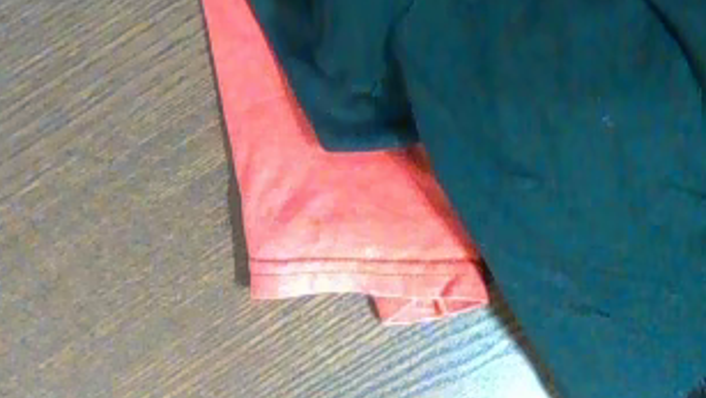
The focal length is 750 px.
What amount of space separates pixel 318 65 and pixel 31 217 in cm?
13.2

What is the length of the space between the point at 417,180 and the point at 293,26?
0.080 meters

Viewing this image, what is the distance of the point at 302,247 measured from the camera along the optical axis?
300mm

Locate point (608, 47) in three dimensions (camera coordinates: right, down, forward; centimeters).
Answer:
(9.8, -5.9, 28.7)

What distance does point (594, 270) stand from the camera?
0.299m

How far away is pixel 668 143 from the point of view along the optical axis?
293mm

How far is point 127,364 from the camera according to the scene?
0.303m

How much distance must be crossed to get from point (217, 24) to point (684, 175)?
19.6 cm

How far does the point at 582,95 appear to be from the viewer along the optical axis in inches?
11.30

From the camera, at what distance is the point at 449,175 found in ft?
0.933

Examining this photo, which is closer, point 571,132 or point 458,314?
point 571,132

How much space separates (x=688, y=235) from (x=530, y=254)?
0.211 feet

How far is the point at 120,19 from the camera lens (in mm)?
305

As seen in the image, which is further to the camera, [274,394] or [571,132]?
[274,394]

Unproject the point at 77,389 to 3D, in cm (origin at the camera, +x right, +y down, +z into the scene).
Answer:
(-11.1, 7.6, 30.1)

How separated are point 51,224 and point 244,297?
0.084 meters

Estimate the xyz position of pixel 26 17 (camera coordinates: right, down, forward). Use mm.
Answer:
(-137, -76, 302)

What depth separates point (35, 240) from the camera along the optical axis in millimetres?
301

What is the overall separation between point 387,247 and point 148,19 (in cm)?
13.7

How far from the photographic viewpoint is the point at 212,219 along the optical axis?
0.307 meters
